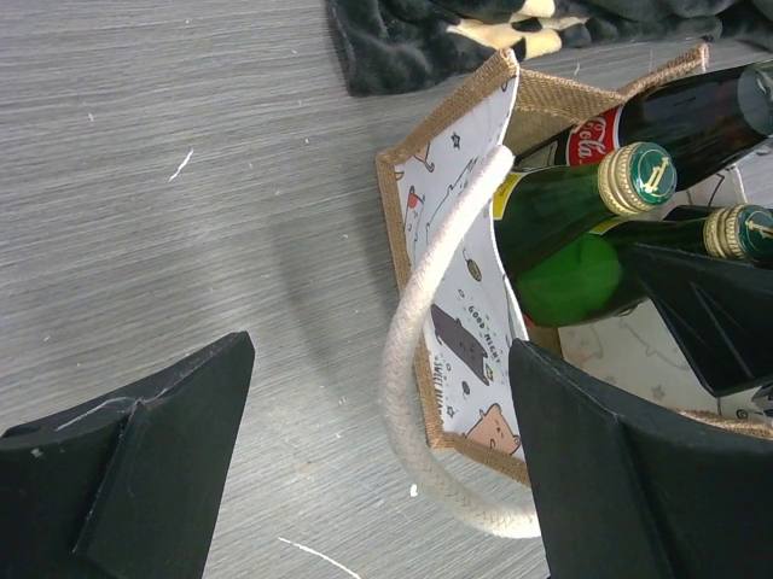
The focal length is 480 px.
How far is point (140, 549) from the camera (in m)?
0.083
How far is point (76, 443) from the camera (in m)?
0.065
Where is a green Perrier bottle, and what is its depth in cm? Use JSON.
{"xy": [581, 286], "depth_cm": 26.4}
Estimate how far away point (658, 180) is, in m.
0.181
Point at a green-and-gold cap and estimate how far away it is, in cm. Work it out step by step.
Position in the image: (637, 174)
Opposite edges: (599, 191), (673, 166)
Size in the image = √((673 - 599)² + (191 - 166)²) = 78 px
True size ≈ 2.9 cm
Distance from the camera = focal length × true size / size in the image = 480 × 2.9 / 78 = 17.8 cm
